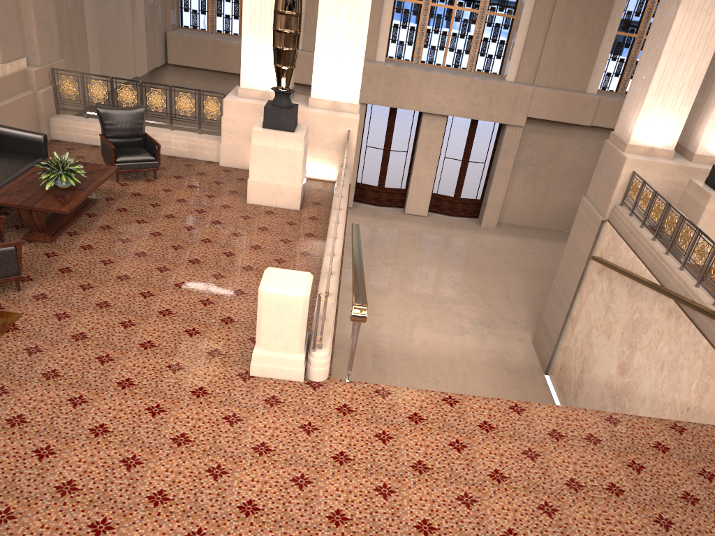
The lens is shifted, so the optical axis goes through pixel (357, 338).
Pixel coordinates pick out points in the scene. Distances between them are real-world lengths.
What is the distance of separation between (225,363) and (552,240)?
1345 cm

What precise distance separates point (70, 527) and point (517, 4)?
15.3 metres

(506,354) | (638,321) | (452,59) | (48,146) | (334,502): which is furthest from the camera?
(452,59)

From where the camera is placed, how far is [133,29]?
504 inches

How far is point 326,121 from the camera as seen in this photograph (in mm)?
8821

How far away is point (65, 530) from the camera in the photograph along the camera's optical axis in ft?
11.7

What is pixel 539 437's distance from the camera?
4864 mm

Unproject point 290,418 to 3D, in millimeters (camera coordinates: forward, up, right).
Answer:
(4664, -605, -506)

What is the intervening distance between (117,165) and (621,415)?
6.66m

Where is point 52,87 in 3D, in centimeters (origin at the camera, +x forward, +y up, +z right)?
(903, 369, -448)

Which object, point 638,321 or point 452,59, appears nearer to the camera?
point 638,321

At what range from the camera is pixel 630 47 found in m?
15.1

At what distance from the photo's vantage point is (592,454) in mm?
4779

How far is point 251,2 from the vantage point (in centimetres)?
827

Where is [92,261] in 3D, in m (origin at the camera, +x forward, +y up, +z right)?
(6.27, 0.79, -2.70)

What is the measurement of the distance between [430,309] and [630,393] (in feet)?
16.7

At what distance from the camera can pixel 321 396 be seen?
494 centimetres

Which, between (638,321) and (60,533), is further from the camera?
(638,321)

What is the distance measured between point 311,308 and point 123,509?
2831 millimetres

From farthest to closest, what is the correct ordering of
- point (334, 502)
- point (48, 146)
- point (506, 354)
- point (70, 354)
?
point (506, 354), point (48, 146), point (70, 354), point (334, 502)

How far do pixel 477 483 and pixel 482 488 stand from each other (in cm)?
5

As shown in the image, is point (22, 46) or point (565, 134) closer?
point (22, 46)

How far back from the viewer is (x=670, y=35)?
8362 mm
